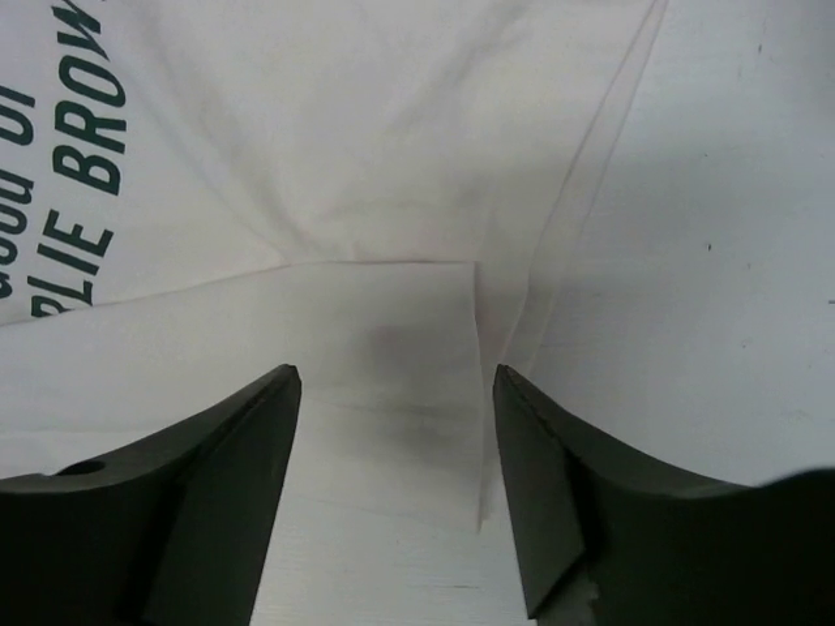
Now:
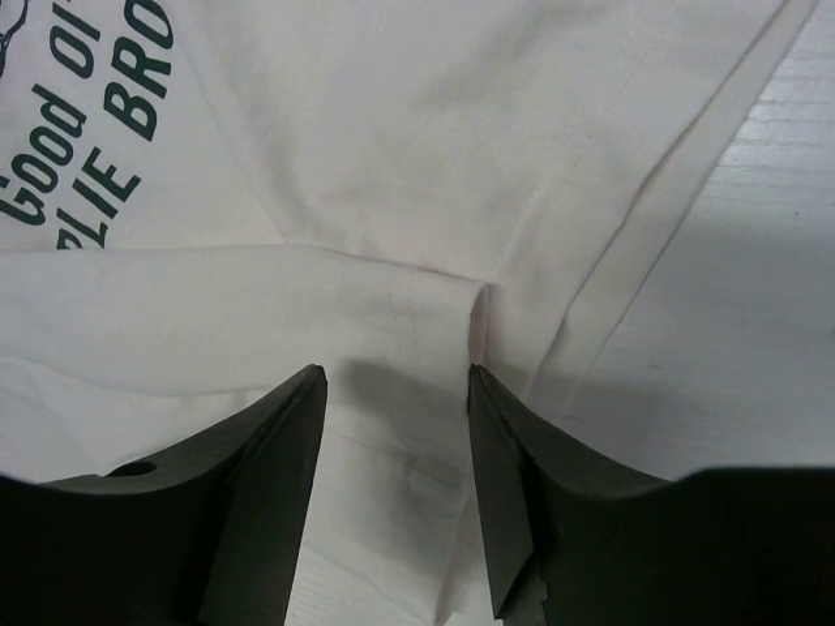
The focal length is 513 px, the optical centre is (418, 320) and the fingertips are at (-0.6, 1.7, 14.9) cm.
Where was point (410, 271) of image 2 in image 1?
[403, 266]
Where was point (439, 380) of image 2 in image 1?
[449, 347]
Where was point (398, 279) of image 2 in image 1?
[393, 274]
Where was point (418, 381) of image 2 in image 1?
[424, 350]
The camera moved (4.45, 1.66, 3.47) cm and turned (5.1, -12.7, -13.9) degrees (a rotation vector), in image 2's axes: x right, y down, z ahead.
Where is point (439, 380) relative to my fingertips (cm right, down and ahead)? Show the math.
Match in image 1: (449, 347)
Lens distortion: small
Without the rotation = (449, 347) rotated by (-5.1, 12.7, 13.9) degrees = (553, 416)
Parallax in x = 553 - 439 = 114 px
Pixels from centre = 553 - 418 = 135 px
Depth = (focal length · move right - pixels from centre · move ahead) / parallax = (513 · 4.45 - 135 · 3.47) / 114 = (2282.85 - 468.45) / 114 = 1814.4 / 114 = 15.9 cm
Right of the camera = (x - centre x) · depth / focal length = (439 - 418) · 15.9 / 513 = 0.7 cm
Down from the camera = (y - centre y) · depth / focal length = (380 - 320) · 15.9 / 513 = 1.9 cm
From the fingertips = (right, down, depth) - fingertips = (0.7, 1.9, 15.9) - (-0.6, 1.7, 14.9) = (1.3, 0.2, 1.0) cm
If I closed now, would that point be between the fingertips? yes
